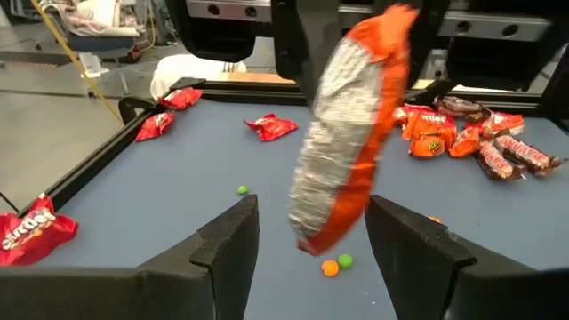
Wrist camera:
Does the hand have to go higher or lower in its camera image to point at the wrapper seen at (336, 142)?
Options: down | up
up
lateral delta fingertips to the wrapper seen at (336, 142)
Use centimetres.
Right by 0.3 centimetres.
